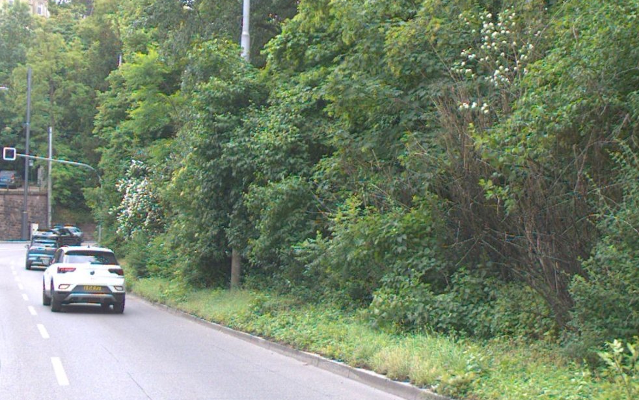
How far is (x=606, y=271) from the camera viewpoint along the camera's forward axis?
1107cm

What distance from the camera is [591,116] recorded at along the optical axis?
12090 mm

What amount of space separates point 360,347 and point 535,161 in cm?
341

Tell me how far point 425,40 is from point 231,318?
7.33m

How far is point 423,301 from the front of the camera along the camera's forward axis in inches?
590

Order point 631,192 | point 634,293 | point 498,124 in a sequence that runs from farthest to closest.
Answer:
point 498,124 → point 631,192 → point 634,293

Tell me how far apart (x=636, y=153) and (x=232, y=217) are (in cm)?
1307

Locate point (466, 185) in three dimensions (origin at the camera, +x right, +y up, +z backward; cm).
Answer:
(214, 20, -1532)

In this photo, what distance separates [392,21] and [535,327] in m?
7.15

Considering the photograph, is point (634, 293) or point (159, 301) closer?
point (634, 293)

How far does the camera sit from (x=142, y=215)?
41.8 m

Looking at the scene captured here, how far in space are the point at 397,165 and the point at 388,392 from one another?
883 centimetres

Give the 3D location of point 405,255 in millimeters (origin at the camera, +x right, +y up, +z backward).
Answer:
(1314, -811, -15993)

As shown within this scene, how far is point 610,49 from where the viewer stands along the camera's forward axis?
11766 mm

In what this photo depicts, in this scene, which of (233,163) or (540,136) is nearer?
(540,136)

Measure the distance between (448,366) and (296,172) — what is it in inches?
437

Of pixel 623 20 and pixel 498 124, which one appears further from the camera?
pixel 498 124

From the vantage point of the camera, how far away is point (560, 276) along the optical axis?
1226cm

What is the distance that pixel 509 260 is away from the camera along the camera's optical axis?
15.1 metres

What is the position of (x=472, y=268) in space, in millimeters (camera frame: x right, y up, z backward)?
(2260, -958, -15573)

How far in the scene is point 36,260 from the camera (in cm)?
5282

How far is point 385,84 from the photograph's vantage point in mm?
23022

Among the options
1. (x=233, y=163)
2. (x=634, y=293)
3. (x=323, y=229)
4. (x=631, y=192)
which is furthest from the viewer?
(x=233, y=163)
